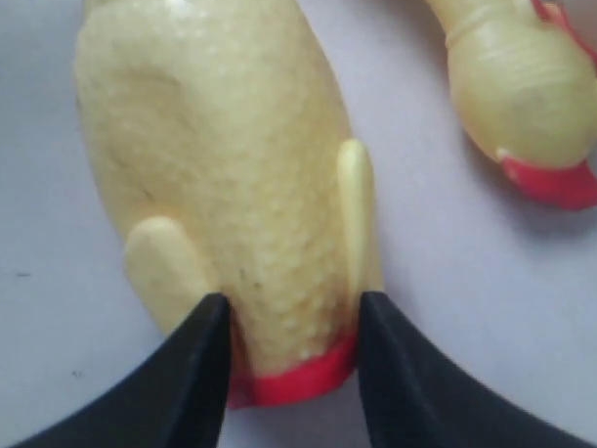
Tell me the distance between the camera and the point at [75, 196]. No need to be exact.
17 centimetres

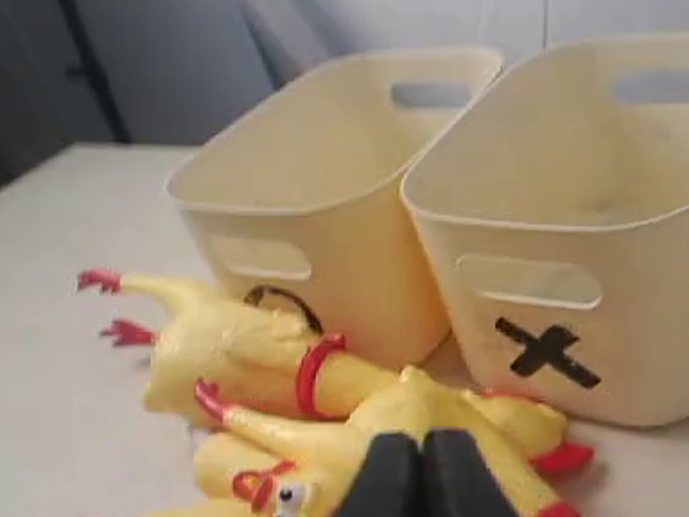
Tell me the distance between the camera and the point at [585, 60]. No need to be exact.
61 centimetres

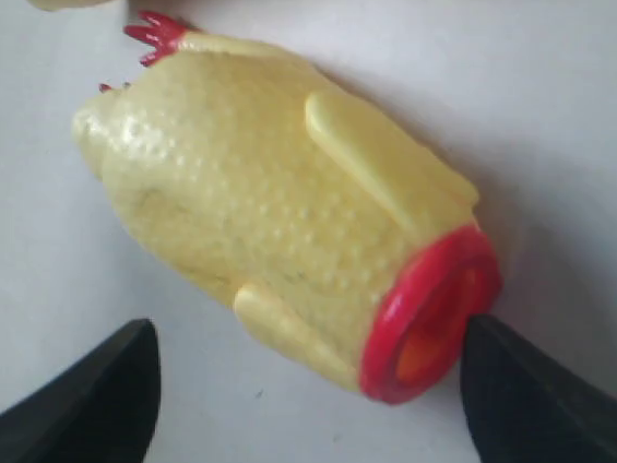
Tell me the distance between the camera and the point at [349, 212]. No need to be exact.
13 centimetres

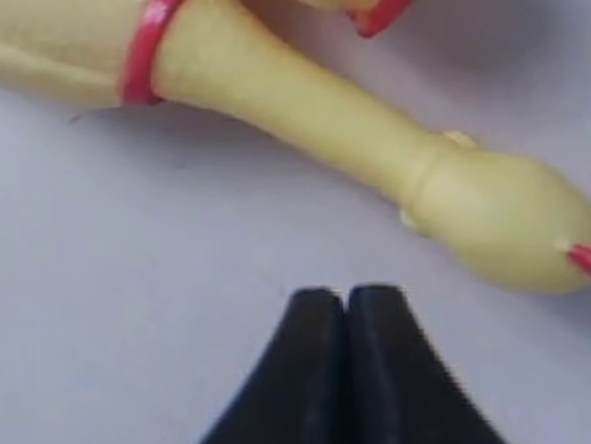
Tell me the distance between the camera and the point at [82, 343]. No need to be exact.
34 centimetres

